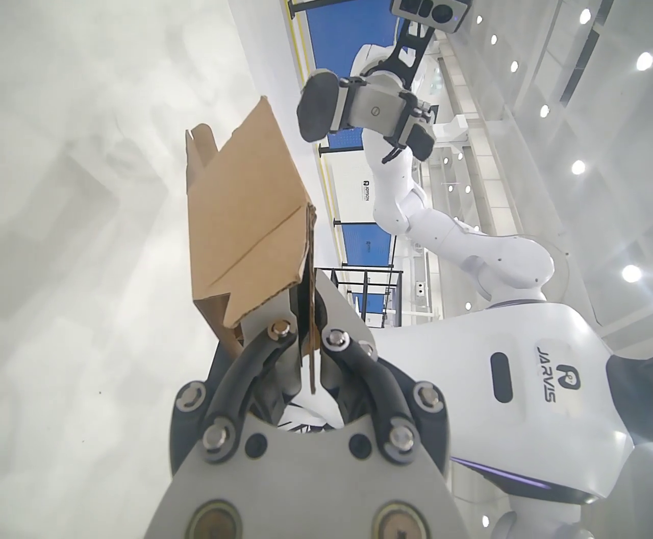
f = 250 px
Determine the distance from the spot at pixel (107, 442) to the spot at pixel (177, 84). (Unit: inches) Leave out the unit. 16.5
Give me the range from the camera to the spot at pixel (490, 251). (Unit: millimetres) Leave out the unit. 493
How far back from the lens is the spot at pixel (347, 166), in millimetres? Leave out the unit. 3543
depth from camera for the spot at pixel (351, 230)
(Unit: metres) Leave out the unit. 4.396
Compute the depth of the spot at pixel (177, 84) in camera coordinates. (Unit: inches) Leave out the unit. 11.7
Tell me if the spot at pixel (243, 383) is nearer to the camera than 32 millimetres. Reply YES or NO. NO.
